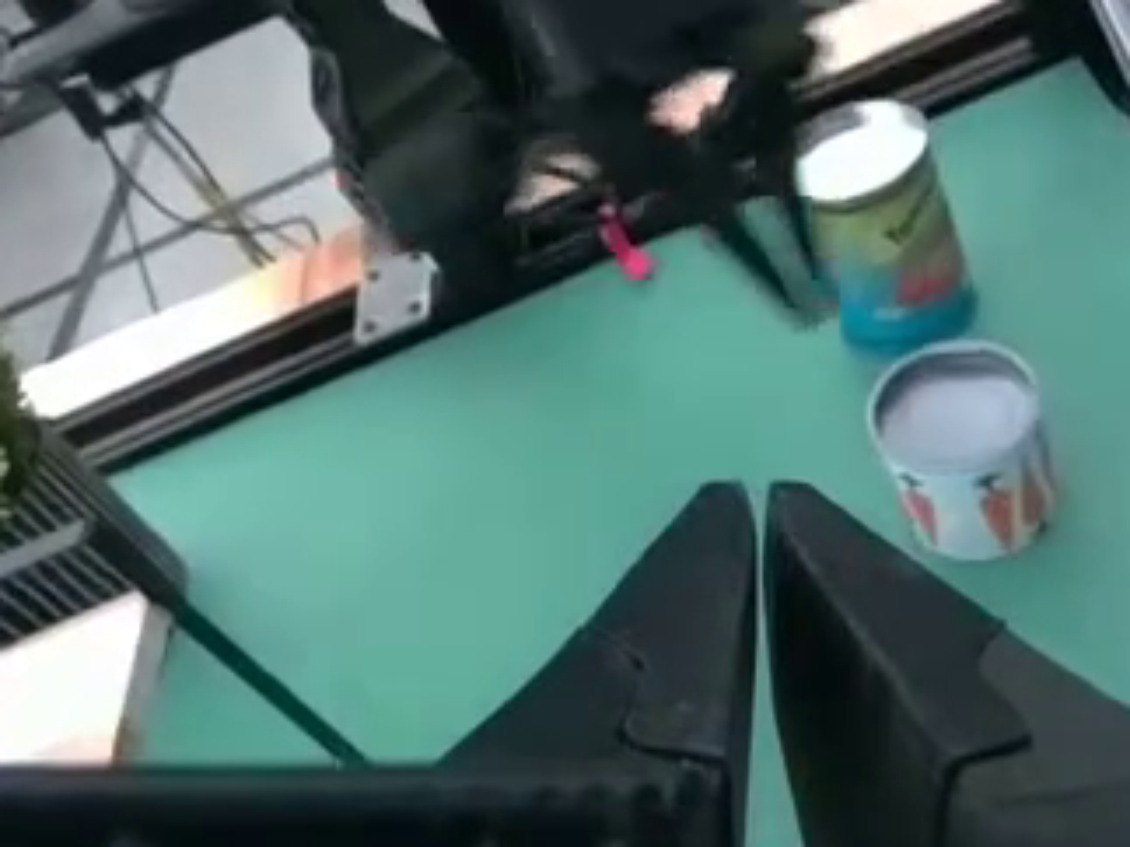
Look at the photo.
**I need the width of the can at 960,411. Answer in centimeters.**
Approximately 5.8 centimeters.

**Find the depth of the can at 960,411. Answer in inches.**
16.7 inches or so.

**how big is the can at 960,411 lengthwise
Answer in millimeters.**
82 millimeters, roughly.

